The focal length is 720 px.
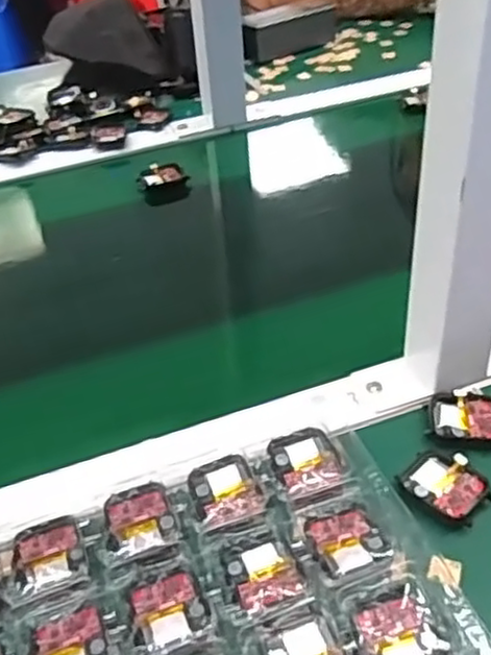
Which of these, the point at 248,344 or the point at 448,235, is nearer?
the point at 448,235

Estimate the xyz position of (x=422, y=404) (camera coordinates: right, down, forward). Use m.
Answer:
(0.110, 0.048, 0.449)

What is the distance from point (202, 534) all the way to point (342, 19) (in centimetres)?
84.5

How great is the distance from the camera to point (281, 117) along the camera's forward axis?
804 mm

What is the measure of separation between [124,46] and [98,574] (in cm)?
68.2

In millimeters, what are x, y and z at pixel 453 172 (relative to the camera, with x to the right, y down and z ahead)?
(107, -79, 373)

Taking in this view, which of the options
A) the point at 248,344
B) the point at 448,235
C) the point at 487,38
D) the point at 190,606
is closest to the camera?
the point at 487,38

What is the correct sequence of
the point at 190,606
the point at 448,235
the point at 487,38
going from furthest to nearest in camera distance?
the point at 448,235 > the point at 190,606 > the point at 487,38

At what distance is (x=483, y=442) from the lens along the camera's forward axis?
1.401 ft

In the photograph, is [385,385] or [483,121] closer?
[483,121]

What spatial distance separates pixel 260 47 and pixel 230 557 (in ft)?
2.389

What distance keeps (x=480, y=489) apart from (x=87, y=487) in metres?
0.220

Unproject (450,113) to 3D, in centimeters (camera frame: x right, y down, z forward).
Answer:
(10.1, -10.6, 35.9)

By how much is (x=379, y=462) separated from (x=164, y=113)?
0.537 metres

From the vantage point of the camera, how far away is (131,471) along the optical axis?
1.382 feet

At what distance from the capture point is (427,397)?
45.3 cm

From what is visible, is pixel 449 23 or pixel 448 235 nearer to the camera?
pixel 449 23

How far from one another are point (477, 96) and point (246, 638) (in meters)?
0.274

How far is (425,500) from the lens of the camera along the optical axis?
1.297ft

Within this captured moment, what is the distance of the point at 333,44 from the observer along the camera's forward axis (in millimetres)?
961

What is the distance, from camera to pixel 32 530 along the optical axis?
38.7 cm

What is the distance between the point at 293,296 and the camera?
3.212ft

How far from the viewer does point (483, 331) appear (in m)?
0.440
